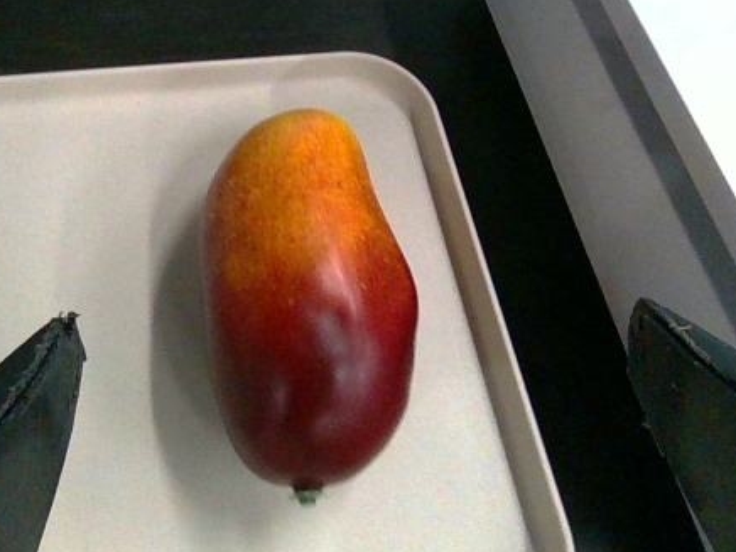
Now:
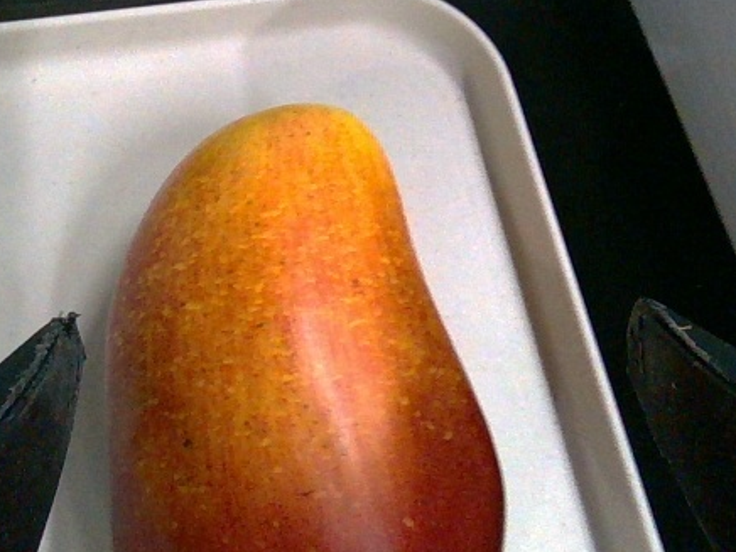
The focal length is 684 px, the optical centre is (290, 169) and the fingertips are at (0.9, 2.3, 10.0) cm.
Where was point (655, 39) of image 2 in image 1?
[523, 88]
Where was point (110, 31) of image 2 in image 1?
[188, 75]
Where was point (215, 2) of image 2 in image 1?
[253, 60]
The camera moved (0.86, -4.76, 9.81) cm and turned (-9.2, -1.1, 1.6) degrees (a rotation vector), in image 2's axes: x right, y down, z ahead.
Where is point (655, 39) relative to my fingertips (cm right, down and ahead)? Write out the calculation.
In image 1: (523, 88)
Lens distortion: small
With the camera's turn undone = (523, 88) rotated by (9.2, 1.1, -1.6) degrees = (542, -35)
Parallax in x = 542 - 655 = -113 px
Pixels from centre = 542 - 290 = 252 px
Depth = (focal length * move right - pixels from centre * move ahead) / parallax = (684 * 0.86 - 252 * 9.81) / (-113) = (588.24 - 2472.12) / (-113) = -1883.88 / (-113) = 16.7 cm
Right of the camera = (x - centre x) * depth / focal length = (655 - 290) * 16.7 / 684 = 8.9 cm
Down from the camera = (y - centre y) * depth / focal length = (39 - 169) * 16.7 / 684 = -3.2 cm
Offset = (right, down, depth) - fingertips = (8.9, -3.2, 16.7) - (0.9, 2.3, 10.0) = (8.0, -5.5, 6.7) cm
Would the fingertips close on that exact spot? no
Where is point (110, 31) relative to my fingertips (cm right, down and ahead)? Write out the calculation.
In image 1: (188, 75)
Lens distortion: small
With the camera's turn undone = (188, 75) rotated by (9.2, 1.1, -1.6) degrees = (194, -37)
Parallax in x = 194 - 110 = 84 px
Pixels from centre = 194 - 290 = -96 px
Depth = (focal length * move right - pixels from centre * move ahead) / parallax = (684 * 0.86 - (-96) * 9.81) / 84 = (588.24 - (-941.76)) / 84 = 1530 / 84 = 18.2 cm
Right of the camera = (x - centre x) * depth / focal length = (110 - 290) * 18.2 / 684 = -4.8 cm
Down from the camera = (y - centre y) * depth / focal length = (31 - 169) * 18.2 / 684 = -3.7 cm
Offset = (right, down, depth) - fingertips = (-4.8, -3.7, 18.2) - (0.9, 2.3, 10.0) = (-5.7, -6.0, 8.2) cm
Would the fingertips close on that exact spot? no
